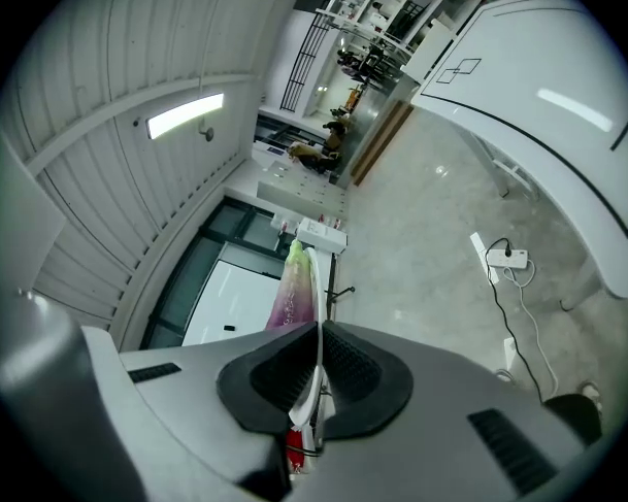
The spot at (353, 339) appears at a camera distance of 8.0 cm.
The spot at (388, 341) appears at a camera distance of 7.4 cm.
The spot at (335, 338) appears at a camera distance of 9.0 cm.
